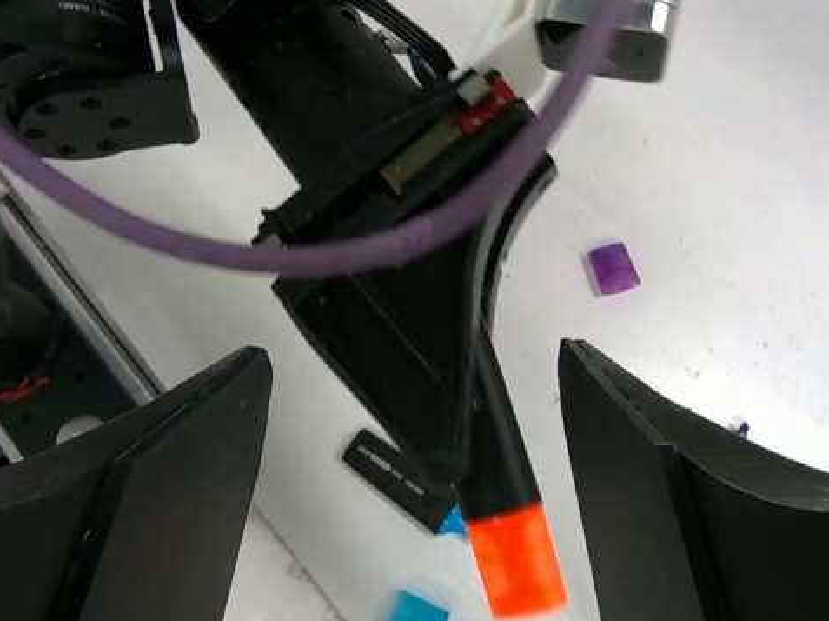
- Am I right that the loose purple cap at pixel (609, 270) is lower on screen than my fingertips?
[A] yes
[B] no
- [B] no
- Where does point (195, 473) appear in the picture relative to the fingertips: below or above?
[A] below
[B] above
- [A] below
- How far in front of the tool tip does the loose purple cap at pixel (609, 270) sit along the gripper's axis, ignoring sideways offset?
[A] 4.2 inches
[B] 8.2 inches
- [B] 8.2 inches
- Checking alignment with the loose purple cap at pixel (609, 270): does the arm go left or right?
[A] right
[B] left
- [A] right
